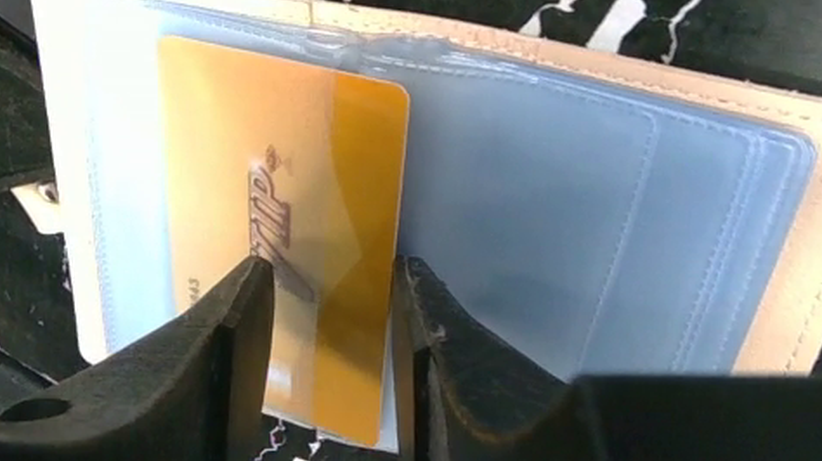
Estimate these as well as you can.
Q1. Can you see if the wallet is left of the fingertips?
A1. no

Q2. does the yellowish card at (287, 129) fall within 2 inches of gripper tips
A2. yes

